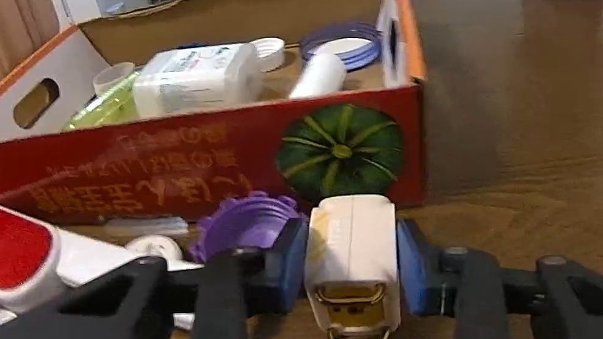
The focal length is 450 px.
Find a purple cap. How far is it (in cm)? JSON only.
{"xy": [251, 221], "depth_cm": 20.8}
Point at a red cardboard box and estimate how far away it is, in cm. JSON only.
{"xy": [355, 140], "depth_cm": 19.8}
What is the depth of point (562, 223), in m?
0.20
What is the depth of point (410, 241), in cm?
12.2
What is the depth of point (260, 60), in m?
0.37
